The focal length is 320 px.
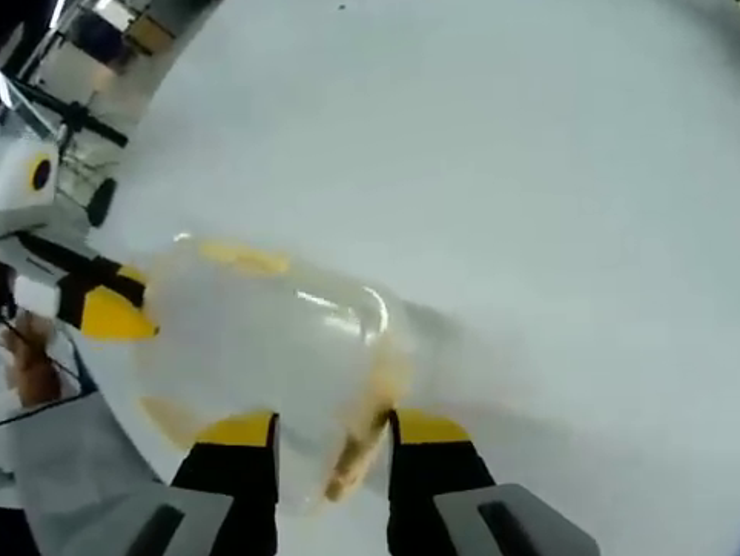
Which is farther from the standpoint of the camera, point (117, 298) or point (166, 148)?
point (166, 148)

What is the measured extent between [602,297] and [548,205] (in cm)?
6.3

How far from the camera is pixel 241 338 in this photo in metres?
0.219

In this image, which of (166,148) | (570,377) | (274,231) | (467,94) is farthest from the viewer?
(166,148)

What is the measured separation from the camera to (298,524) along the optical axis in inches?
7.21

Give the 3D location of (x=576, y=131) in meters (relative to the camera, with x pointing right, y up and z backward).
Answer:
(0.143, 0.094, -0.170)

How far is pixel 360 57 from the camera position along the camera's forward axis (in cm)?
26.4

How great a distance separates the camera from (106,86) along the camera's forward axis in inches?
125.18

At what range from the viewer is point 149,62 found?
300.1cm

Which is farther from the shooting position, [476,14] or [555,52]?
[476,14]

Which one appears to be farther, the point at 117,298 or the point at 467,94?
the point at 467,94

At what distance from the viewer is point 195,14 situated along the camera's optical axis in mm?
2888

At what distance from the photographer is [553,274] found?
0.535 feet

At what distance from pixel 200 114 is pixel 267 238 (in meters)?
0.279

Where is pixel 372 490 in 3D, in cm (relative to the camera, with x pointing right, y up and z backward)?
(0.6, -13.4, -17.3)

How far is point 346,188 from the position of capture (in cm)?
23.2

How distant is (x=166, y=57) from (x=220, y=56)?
3.983 m

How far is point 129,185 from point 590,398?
642mm

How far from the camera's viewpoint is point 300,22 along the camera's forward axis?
1.098 feet

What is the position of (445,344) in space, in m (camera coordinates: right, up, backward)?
(0.044, -0.038, -0.180)

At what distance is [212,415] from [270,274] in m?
0.123

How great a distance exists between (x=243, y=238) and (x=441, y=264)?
17.0 cm

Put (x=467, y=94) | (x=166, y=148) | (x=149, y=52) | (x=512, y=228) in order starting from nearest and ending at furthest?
(x=512, y=228) < (x=467, y=94) < (x=166, y=148) < (x=149, y=52)
